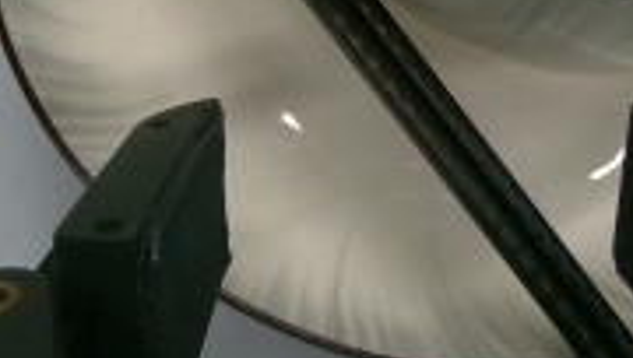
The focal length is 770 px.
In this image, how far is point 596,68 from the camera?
133 millimetres

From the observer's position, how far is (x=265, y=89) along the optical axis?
0.161m

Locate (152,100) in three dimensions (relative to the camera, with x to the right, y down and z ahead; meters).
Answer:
(-0.033, -0.016, 0.155)

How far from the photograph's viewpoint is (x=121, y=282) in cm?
7.3

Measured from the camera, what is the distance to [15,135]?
15.8 centimetres

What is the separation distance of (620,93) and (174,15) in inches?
4.01

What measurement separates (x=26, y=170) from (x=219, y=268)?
7.6 centimetres

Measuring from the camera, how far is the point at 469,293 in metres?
0.149

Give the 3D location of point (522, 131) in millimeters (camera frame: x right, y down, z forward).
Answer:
(46, -11, 168)

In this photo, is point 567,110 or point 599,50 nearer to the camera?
point 599,50

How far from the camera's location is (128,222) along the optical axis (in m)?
0.075

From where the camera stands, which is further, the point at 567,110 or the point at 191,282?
the point at 567,110

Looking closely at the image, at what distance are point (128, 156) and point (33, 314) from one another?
2.5cm

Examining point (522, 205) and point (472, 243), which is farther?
point (472, 243)

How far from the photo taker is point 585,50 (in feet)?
0.396

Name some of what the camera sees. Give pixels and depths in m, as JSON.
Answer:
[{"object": "chopsticks", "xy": [444, 128], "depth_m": 0.130}]

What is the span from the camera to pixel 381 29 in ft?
0.434

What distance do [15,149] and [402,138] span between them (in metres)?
0.079
